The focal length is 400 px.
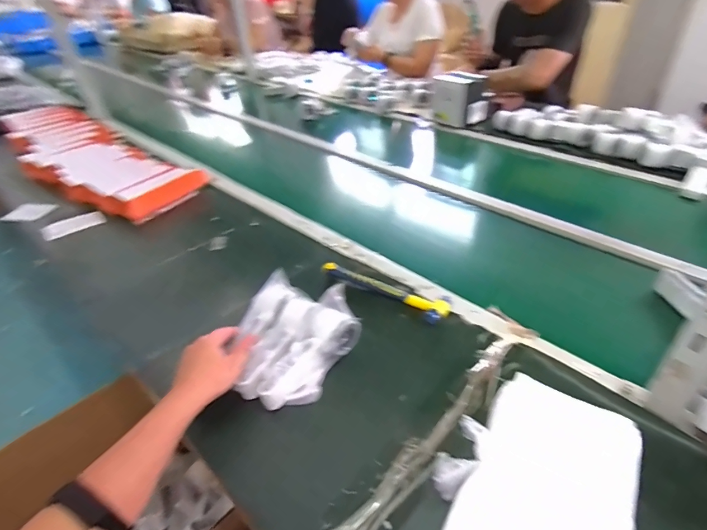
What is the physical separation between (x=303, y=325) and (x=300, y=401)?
10.8 cm

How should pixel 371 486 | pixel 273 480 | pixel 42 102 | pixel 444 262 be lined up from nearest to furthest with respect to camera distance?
pixel 371 486 < pixel 273 480 < pixel 444 262 < pixel 42 102

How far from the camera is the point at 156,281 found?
1.25 m

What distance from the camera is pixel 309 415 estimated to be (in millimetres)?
671

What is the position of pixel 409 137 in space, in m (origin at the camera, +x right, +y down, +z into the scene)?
(0.302, -0.680, 2.119)

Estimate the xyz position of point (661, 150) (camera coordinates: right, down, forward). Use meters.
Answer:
(0.789, -0.294, 0.964)

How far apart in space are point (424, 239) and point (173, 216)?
3.385ft

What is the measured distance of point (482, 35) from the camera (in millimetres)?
1601

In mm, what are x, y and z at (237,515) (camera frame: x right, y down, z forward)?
(-168, 367, 605)

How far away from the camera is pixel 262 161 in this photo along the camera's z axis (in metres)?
1.98

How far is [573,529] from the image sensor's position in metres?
0.38

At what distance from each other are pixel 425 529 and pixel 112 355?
4.563 feet

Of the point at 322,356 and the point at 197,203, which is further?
the point at 197,203

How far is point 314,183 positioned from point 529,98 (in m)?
1.14

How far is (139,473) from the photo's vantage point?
0.44 metres

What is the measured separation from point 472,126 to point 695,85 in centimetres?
134.7

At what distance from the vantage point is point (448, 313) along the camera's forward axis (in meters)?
0.65

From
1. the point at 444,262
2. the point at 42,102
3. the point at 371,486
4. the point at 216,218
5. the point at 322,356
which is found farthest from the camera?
the point at 42,102

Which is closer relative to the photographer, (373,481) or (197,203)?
(373,481)

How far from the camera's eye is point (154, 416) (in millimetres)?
475

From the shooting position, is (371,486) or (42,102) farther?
(42,102)

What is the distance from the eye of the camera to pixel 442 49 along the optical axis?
1.95m

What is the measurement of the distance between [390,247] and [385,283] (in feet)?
3.44
